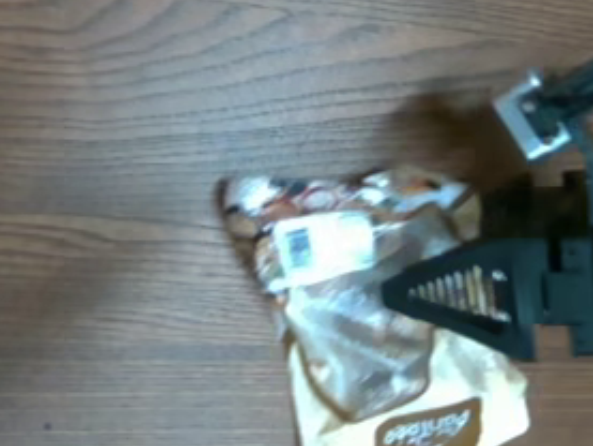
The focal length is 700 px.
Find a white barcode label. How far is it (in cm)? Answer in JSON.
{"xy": [324, 241], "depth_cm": 38.8}
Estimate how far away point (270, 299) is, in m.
0.41
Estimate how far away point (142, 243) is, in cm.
38.7
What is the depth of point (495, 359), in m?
0.43
